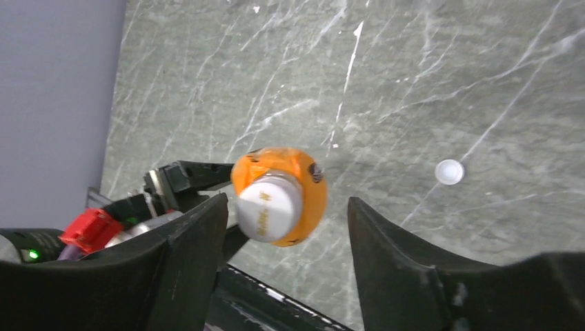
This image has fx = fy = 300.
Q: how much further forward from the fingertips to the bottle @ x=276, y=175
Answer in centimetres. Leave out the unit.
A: 1.8
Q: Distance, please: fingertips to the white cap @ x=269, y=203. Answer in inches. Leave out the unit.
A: 0.3
